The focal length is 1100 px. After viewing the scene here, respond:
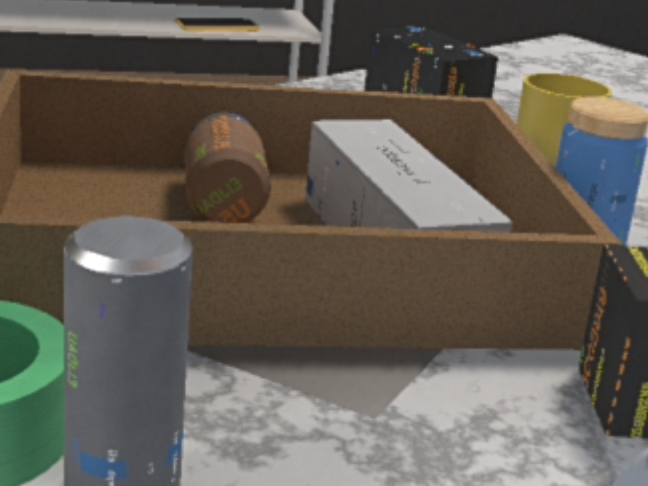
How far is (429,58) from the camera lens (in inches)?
41.60

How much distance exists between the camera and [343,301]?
66.1 centimetres

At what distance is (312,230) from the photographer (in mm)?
644

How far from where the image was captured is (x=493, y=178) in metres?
0.896

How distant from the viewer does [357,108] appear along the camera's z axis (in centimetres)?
91.6

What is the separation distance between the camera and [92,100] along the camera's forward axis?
0.887 meters

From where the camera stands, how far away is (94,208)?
2.712 ft

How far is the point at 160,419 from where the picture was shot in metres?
0.486

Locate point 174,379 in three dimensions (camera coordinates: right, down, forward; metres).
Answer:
(-0.065, 0.059, 0.484)

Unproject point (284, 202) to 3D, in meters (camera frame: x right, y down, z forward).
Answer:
(-0.031, -0.032, 0.871)

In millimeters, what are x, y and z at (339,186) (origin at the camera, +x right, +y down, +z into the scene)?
(12, -42, 804)

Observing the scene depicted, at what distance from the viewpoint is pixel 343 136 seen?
825 mm
